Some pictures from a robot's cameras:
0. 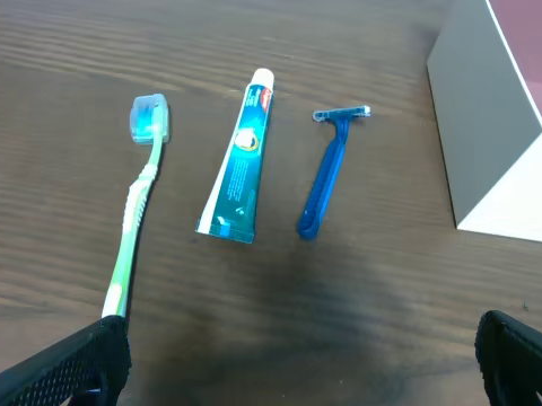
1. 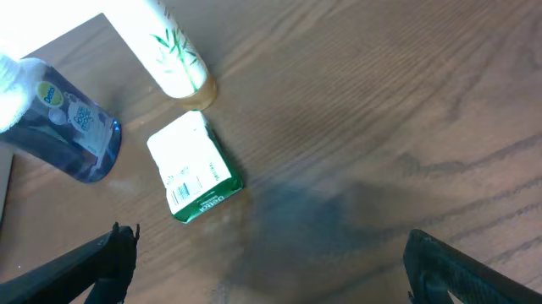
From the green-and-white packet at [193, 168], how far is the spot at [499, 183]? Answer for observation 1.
211mm

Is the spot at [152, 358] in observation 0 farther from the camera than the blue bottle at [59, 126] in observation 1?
no

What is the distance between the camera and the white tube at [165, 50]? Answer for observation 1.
235mm

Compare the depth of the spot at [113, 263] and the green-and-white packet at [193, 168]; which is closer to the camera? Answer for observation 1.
the spot at [113, 263]

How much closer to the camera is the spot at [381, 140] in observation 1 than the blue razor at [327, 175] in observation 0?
39mm

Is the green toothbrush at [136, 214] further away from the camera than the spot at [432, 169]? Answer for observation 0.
no

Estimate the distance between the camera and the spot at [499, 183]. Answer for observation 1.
176mm

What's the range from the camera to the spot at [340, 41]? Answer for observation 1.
283mm

